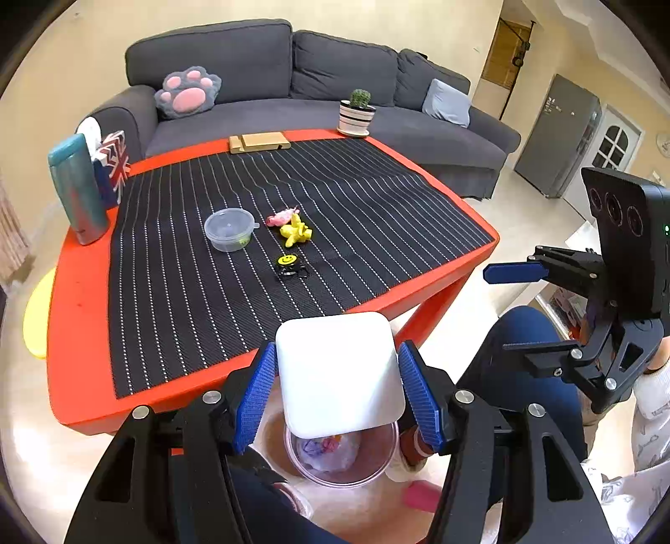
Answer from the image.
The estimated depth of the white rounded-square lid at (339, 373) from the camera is 109 millimetres.
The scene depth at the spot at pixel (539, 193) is 2402 millimetres.
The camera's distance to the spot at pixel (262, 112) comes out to 789 millimetres.
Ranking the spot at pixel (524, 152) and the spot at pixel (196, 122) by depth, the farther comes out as the spot at pixel (524, 152).
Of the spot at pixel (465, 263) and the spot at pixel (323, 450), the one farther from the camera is the spot at pixel (323, 450).
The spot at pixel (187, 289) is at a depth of 238 millimetres.
